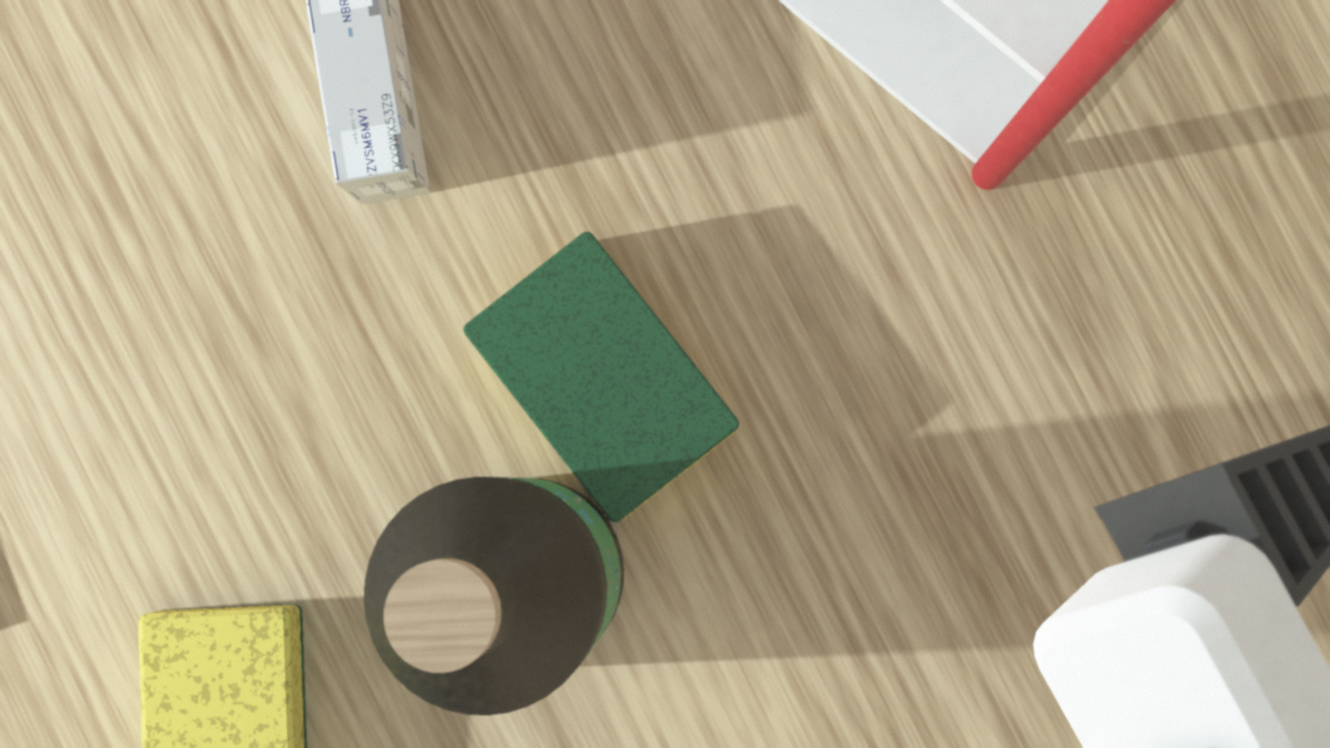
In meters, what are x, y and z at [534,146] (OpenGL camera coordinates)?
(-0.053, 0.092, -0.924)

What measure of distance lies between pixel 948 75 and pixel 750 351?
135mm

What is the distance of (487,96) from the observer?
925 mm

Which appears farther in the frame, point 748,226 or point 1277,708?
point 748,226

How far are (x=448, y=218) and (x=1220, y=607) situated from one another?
54.4 centimetres

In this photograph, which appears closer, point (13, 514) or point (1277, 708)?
point (1277, 708)

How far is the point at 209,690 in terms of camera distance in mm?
883

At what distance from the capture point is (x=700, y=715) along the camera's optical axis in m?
0.911

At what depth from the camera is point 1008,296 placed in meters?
0.917

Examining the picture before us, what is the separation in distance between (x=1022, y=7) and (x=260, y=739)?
40.3 centimetres

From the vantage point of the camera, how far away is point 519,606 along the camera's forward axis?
2.226ft

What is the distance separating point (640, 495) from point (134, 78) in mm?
269

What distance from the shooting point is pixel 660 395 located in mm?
882

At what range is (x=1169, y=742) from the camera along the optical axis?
1.437 ft

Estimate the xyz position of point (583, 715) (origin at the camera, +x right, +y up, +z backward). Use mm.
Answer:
(-32, -136, -912)

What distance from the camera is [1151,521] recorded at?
1.523 feet

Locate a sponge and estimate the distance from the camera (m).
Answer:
(601, 377), 0.883 m
